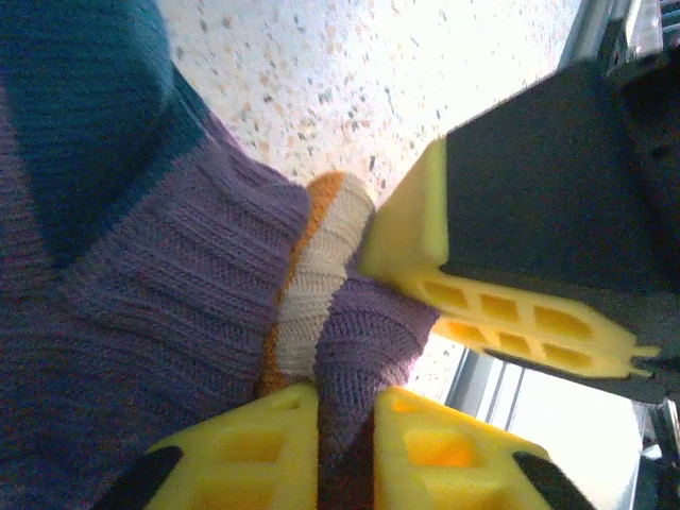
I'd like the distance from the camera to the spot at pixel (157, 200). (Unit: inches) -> approx. 3.1 inches
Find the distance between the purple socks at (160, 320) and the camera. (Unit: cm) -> approx. 7.5 centimeters
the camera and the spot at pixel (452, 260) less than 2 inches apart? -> no
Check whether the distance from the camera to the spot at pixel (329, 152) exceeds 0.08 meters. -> yes
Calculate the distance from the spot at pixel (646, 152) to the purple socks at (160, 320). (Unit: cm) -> approx. 9.3 centimeters
